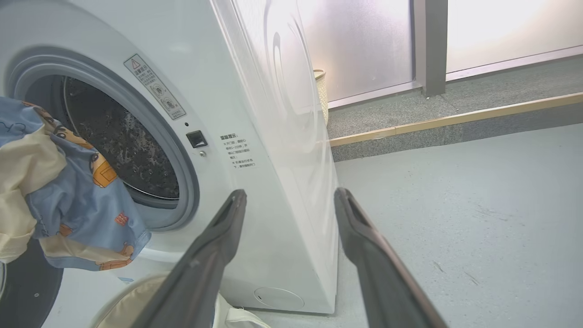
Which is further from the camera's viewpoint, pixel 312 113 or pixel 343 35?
pixel 343 35

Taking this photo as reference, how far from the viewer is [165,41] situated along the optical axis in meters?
0.220

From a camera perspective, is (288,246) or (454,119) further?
(454,119)

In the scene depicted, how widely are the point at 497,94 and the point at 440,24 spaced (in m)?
0.363

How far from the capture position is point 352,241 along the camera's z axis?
0.082 m

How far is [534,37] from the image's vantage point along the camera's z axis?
925 mm

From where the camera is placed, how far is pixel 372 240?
77 millimetres

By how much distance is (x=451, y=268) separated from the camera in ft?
1.714

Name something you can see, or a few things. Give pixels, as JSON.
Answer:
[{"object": "woven bin", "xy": [321, 91]}]

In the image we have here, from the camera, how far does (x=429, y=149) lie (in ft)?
2.976

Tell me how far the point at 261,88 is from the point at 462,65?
1211 millimetres

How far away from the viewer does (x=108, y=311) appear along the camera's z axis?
0.458 metres

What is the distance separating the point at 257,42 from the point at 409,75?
1094mm

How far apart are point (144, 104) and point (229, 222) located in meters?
0.279

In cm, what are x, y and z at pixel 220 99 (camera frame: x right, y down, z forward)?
(-7.6, -6.9, 24.5)

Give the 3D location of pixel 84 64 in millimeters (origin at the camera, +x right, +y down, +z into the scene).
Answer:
(-256, -122, 267)

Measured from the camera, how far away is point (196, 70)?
0.232m

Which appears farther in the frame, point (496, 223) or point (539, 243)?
point (496, 223)
